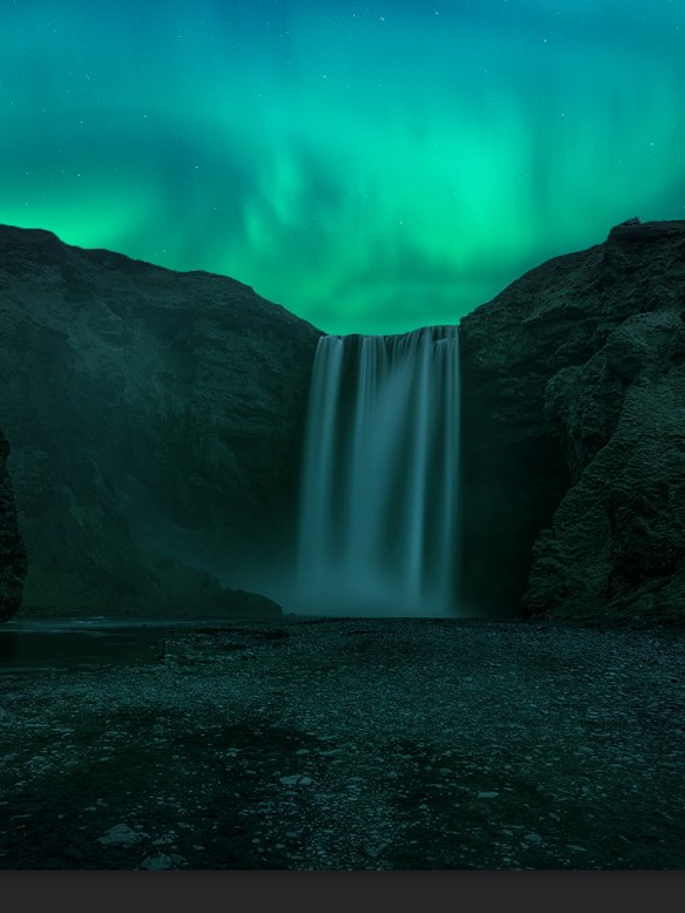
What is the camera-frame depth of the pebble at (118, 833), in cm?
444.1
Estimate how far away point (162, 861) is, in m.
4.109
